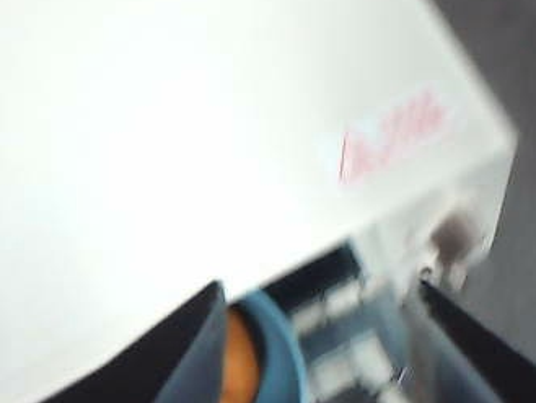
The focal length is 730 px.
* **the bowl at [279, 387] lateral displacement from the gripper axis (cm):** 2.1 left
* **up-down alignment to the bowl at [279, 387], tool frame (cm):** 16.0 down
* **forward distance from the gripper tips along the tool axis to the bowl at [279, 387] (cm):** 17.4
